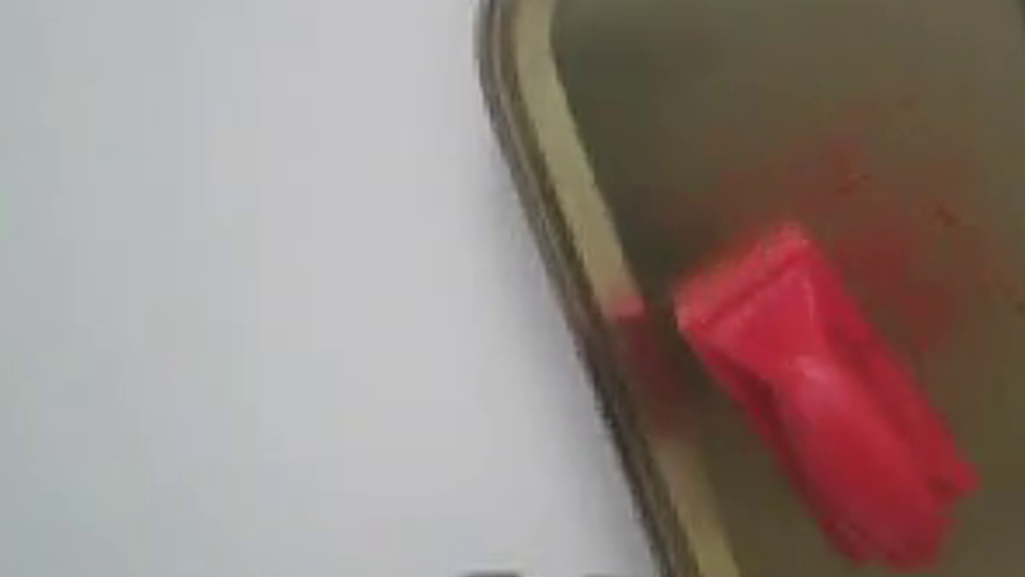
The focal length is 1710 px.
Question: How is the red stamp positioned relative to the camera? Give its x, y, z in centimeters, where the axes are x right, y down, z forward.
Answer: (4.2, 1.1, 24.7)

